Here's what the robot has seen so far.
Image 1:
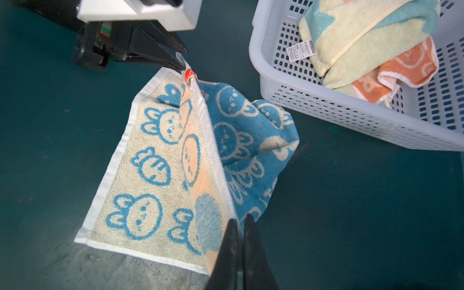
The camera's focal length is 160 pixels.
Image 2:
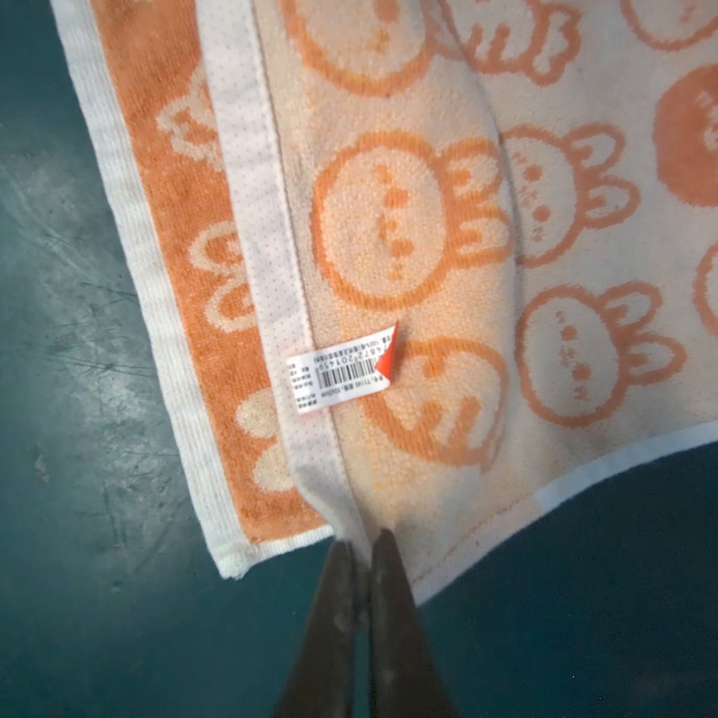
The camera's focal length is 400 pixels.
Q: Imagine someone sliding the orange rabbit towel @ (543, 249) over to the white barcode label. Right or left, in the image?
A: left
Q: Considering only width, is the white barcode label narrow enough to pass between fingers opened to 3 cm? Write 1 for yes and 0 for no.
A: 1
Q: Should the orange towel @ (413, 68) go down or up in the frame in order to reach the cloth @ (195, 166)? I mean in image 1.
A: down
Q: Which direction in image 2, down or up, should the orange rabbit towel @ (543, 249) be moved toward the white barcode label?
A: down
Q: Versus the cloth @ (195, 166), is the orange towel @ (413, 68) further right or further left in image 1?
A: right
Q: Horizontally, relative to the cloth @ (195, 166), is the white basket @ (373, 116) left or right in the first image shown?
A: right
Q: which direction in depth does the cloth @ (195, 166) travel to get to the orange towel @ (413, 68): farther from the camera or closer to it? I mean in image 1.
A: farther
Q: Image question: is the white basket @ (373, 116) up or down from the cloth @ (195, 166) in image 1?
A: up
